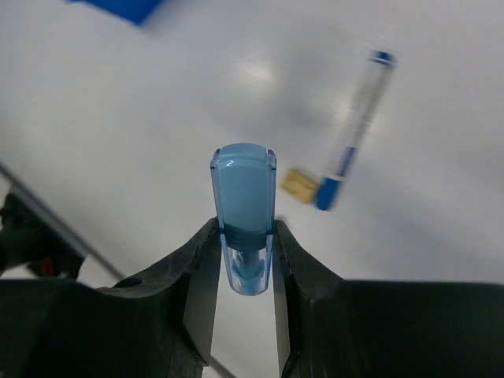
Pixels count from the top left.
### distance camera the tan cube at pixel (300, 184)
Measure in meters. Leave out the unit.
0.29

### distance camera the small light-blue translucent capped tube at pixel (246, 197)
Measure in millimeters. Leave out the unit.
127

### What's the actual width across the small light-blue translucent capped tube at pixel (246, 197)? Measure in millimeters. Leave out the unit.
24

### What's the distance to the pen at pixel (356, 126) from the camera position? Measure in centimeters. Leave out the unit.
28

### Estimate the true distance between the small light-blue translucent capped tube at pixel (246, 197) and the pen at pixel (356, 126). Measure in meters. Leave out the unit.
0.19

